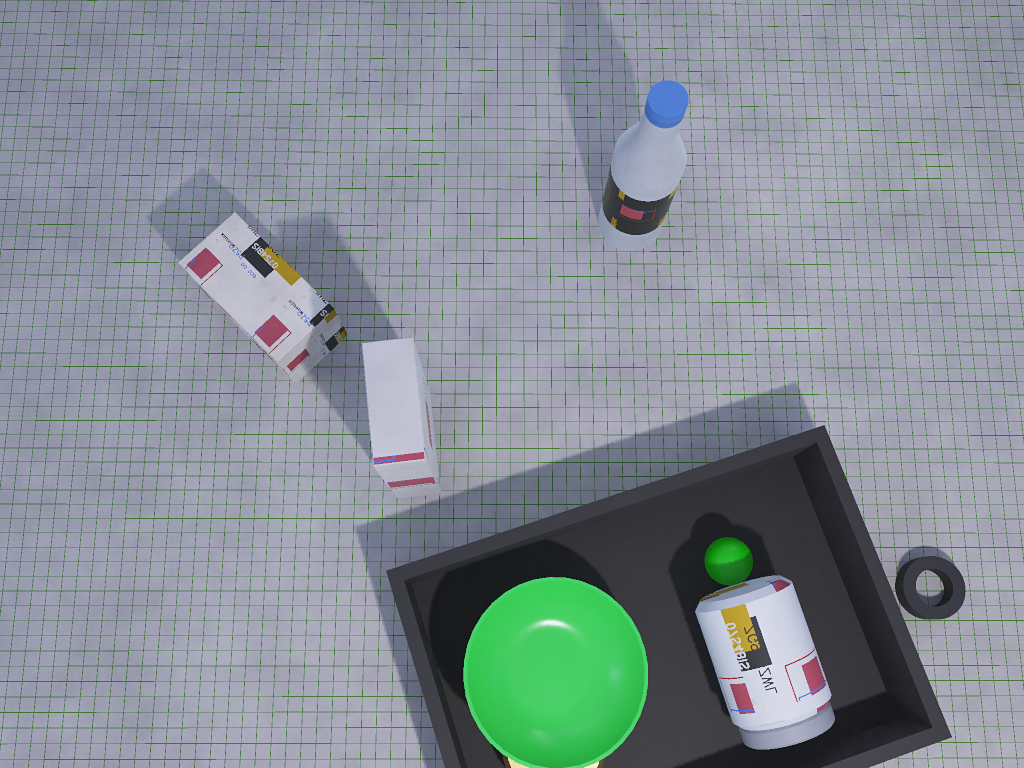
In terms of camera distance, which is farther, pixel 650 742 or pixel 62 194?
pixel 62 194

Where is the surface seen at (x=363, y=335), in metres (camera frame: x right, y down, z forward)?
(-0.137, -0.045, 0.947)

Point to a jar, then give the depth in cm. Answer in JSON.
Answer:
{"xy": [766, 662], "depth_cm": 78.0}

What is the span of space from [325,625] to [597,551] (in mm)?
244

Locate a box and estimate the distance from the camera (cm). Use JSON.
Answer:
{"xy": [265, 297], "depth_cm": 87.0}

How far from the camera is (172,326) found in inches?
37.28

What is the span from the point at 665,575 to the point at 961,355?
34.5cm

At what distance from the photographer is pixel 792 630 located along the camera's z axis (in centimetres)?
78.9

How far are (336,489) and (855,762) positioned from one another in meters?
0.48

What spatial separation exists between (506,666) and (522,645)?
2.1 cm

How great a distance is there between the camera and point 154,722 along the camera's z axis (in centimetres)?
86.6

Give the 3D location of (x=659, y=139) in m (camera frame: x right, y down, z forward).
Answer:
(0.112, -0.186, 0.781)

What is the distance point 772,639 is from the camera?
78.2 cm

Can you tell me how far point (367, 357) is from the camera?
2.458ft

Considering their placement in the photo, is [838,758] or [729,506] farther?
[729,506]

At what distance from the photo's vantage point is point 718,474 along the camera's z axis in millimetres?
844

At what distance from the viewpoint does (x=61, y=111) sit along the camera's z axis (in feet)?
3.27

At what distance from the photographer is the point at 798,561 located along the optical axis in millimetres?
900

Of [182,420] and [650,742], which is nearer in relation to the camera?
[650,742]
